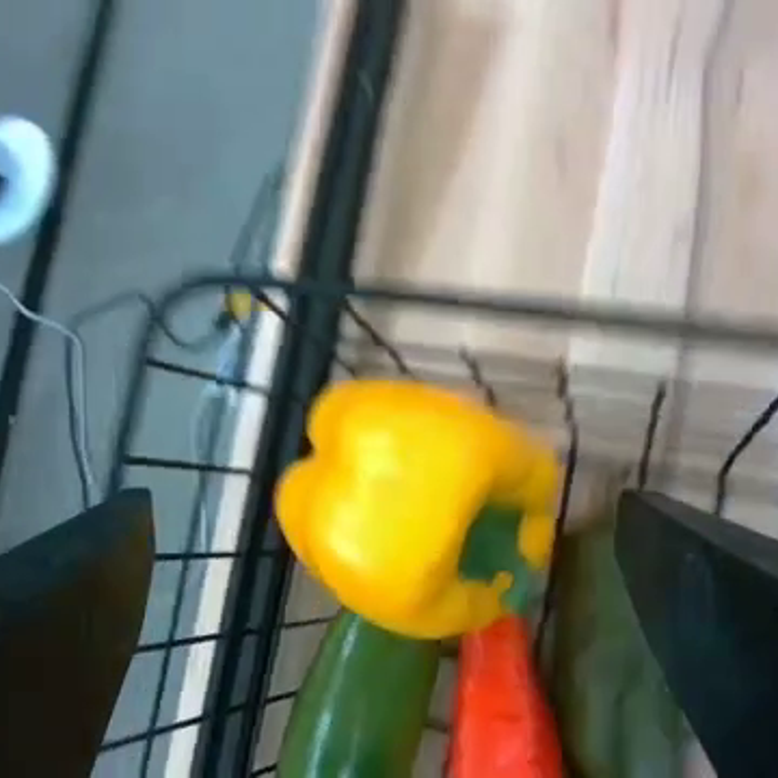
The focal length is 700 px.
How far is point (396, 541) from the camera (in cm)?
19.4
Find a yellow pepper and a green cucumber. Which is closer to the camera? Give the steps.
Yellow pepper: at (422, 461), depth ≈ 19.5 cm
Green cucumber: at (355, 727), depth ≈ 24.6 cm
Compare the depths: 19.5 < 24.6
Answer: yellow pepper
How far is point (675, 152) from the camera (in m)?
0.265
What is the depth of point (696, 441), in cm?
24.9
